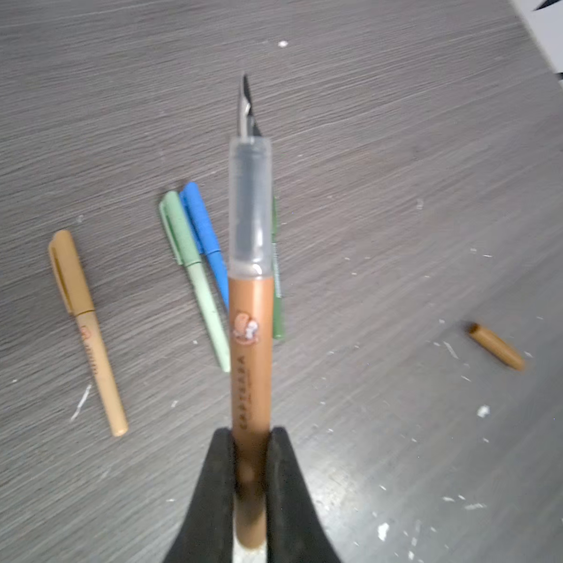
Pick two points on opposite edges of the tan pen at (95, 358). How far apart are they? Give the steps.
Physical size ~ 13.8 cm
Edge pixels: (56, 233), (119, 435)
Size in pixels = sqrt((119 - 56)**2 + (435 - 233)**2) = 212 px
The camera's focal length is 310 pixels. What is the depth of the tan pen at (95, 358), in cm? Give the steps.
Depth = focal length * physical size / size in pixels = 310 * 13.8 / 212 = 20.2 cm
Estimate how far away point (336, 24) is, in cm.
35.6
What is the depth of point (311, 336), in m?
0.262
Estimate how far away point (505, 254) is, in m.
0.335
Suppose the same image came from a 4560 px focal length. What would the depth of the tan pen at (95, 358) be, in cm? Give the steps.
Depth = focal length * physical size / size in pixels = 4560 * 13.8 / 212 = 296.8 cm
